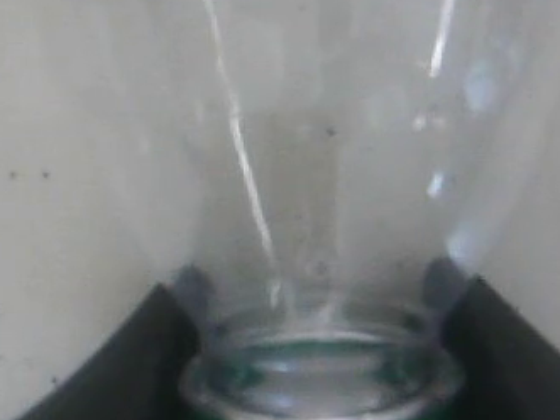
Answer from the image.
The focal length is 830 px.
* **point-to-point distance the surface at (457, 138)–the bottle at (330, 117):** 0.8 in
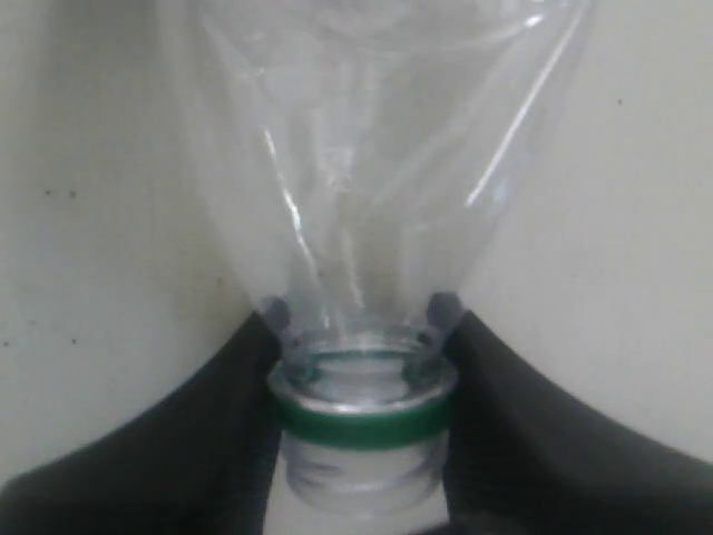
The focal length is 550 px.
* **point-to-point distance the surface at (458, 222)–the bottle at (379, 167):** 0.9 in
